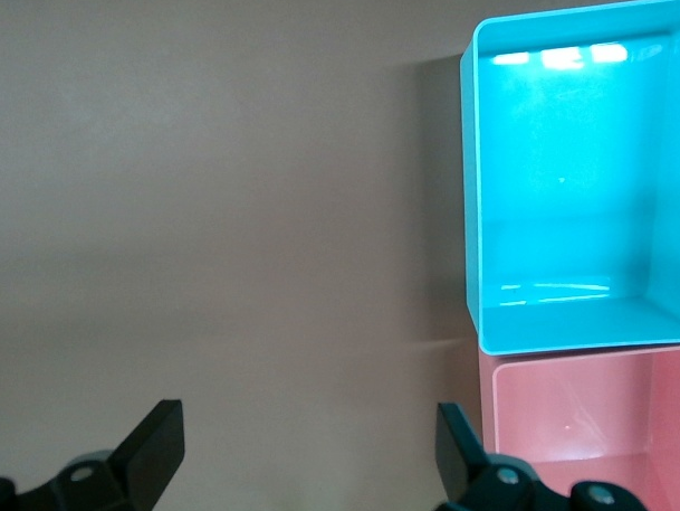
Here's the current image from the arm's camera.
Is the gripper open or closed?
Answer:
The gripper is open, with a wide gap between its two black fingers.
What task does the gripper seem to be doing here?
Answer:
The task isn't clear, but the gripper is over a surface with open containers and may be about to pick up or place something.
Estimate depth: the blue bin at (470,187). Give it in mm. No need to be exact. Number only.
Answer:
444
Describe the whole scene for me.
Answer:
A plain greyish-beige surface fills most of the view, with an empty bright blue bin at the upper right and a pink tub just below it. Two black gripper fingers reach in from the bottom edge, one on the left and one in front of the pink tub. No loose objects can be seen on the surface.
